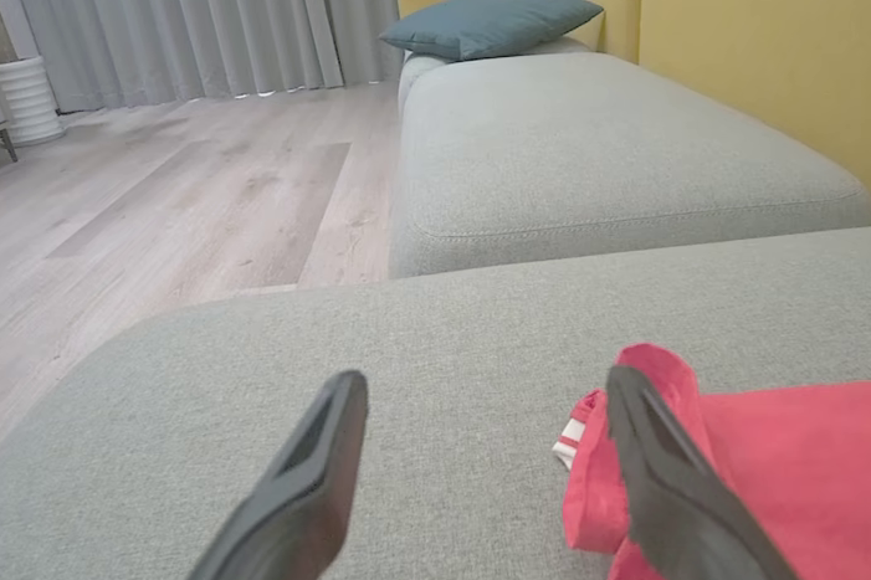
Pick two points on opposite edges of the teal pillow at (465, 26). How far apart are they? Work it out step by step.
Physical size: about 63.8 cm
Endpoints: (381, 35), (600, 12)
Apparent size = sqrt((600 - 381)^2 + (35 - 12)^2) = 220 px
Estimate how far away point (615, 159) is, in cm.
72.3
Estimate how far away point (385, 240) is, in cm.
148.6
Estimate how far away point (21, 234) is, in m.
1.730
